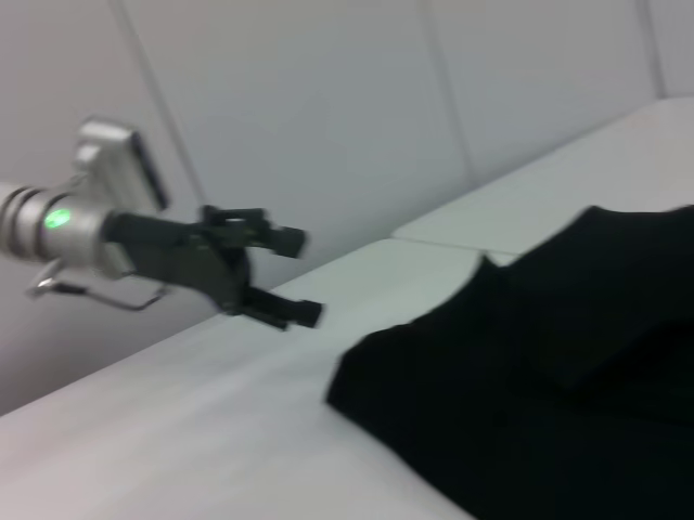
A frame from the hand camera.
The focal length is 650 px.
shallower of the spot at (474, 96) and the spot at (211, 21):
The spot at (211, 21)
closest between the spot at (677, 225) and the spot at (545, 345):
The spot at (545, 345)
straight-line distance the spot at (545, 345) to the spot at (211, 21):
57 cm
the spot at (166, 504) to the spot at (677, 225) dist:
49 cm
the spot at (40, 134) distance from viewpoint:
73 cm
